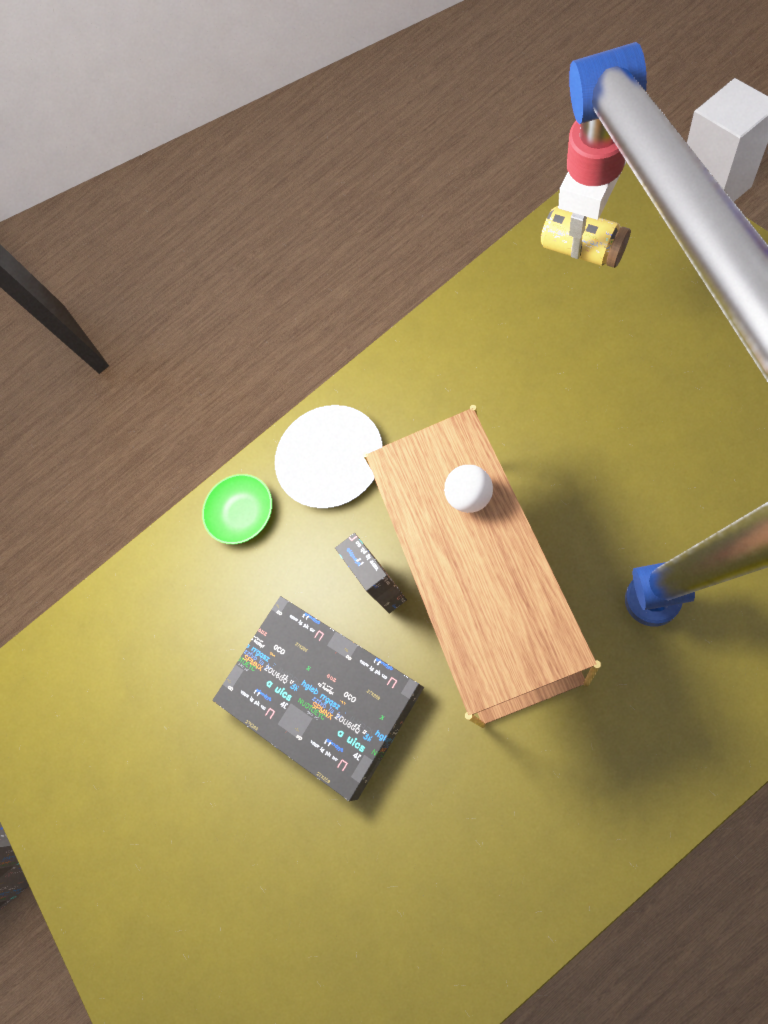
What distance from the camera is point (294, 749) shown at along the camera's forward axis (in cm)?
110.8

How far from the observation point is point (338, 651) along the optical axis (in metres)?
1.15

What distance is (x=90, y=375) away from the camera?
266.7 cm

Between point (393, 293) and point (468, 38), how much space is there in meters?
1.24

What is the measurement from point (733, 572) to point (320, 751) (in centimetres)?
69.6

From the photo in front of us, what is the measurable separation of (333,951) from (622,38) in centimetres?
312.2

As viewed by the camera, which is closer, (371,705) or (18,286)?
(371,705)

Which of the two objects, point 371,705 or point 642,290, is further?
point 642,290

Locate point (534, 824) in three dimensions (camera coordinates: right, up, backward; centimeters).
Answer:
(22.7, -47.2, -105.1)

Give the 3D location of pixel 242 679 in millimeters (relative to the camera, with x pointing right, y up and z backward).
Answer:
(-237, -280, -1165)

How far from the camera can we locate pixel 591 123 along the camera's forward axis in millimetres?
813

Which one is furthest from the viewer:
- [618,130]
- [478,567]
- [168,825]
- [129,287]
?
[129,287]

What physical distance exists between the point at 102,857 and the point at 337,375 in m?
0.96

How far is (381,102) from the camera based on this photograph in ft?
9.27

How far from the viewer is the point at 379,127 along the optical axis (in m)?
2.78

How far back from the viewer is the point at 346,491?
4.234 ft

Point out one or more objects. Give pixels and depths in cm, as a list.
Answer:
- box (318,698): 112.7 cm

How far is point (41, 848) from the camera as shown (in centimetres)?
119.9
